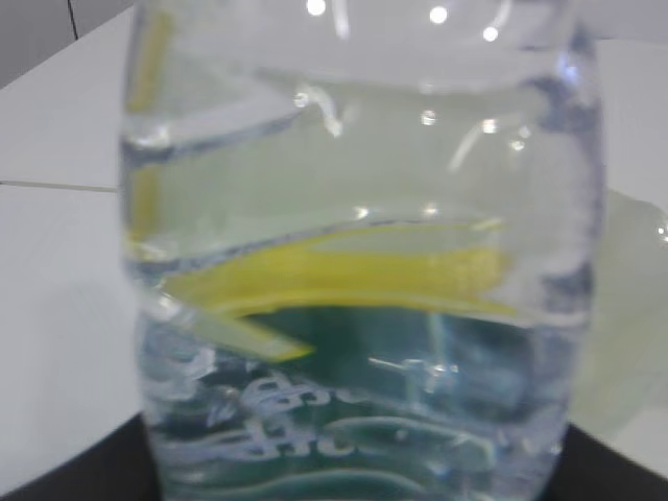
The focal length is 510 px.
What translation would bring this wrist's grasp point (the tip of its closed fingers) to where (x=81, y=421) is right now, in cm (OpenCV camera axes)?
(-10.7, 4.6, 9.5)

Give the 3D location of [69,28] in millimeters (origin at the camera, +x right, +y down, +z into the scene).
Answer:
(-467, -361, 914)

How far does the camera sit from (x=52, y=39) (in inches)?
36.50

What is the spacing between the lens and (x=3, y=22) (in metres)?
0.92

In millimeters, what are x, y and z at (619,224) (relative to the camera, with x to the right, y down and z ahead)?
(160, -5, 289)

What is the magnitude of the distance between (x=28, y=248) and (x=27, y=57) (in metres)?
0.82

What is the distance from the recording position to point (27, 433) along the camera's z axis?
0.21m

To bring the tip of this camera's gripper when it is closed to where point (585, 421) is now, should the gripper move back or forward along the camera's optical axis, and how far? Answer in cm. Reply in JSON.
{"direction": "forward", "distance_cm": 11.3}

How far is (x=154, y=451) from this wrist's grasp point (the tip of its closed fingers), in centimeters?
5.5

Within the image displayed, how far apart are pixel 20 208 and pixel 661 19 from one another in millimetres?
962

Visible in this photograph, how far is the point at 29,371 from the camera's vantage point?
23.5 centimetres

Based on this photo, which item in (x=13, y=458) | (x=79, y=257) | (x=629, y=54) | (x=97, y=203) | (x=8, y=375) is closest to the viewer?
(x=13, y=458)

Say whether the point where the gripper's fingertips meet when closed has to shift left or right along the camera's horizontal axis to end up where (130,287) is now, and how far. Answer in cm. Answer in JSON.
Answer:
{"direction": "left", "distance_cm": 11.4}

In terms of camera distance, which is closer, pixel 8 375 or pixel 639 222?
pixel 8 375

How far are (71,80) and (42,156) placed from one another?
17.8 cm

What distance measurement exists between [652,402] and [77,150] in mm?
419

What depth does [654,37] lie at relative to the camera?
0.87 metres

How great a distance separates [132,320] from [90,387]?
4.2cm

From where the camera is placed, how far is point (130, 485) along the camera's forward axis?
0.06m

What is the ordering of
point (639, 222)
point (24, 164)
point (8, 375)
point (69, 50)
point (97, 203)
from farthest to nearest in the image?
1. point (69, 50)
2. point (24, 164)
3. point (97, 203)
4. point (639, 222)
5. point (8, 375)

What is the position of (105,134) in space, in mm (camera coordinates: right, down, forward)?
(-195, -85, 442)

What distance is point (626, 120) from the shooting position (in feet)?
1.82

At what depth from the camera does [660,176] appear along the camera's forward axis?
447 millimetres

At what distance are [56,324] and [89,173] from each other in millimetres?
160

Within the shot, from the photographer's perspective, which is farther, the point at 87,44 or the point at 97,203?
the point at 87,44

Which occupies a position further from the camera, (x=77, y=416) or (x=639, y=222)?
(x=639, y=222)

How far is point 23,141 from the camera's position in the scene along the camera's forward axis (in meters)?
0.42
